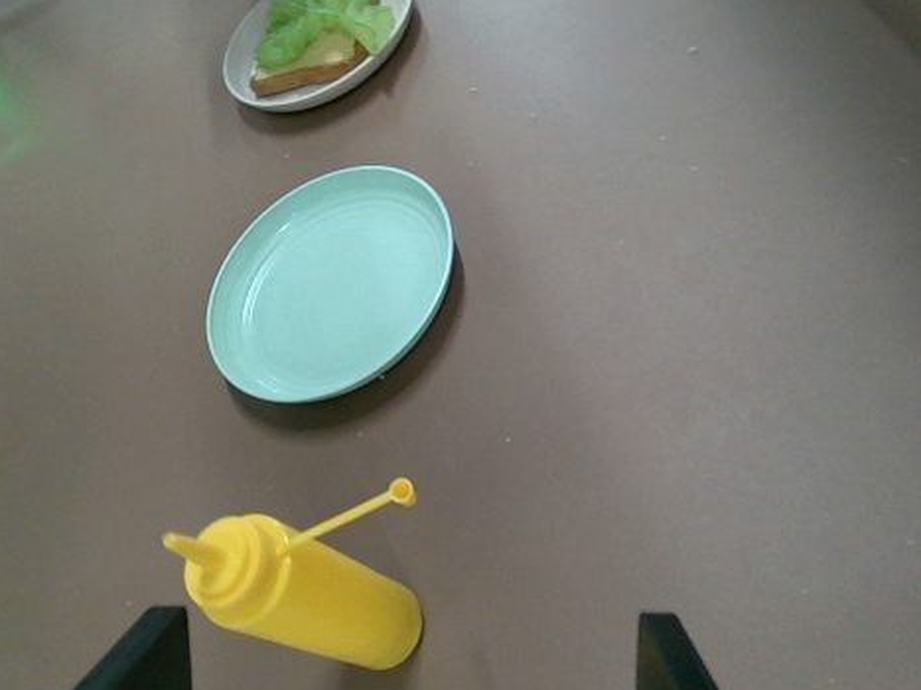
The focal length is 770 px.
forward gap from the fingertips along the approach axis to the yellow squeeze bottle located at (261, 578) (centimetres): 13.7
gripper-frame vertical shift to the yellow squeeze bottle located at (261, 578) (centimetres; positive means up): -4.8
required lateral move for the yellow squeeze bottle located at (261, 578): left
